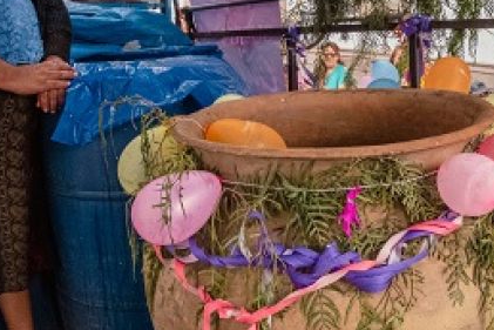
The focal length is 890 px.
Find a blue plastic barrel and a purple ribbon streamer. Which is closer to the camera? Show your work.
Blue plastic barrel: at (105, 201), depth: about 216.6 cm
Purple ribbon streamer: at (313, 260), depth: about 142.5 cm
Comparison: 142.5 < 216.6
Answer: purple ribbon streamer
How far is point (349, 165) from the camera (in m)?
1.457
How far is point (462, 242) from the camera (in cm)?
151.3
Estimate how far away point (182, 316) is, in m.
1.556
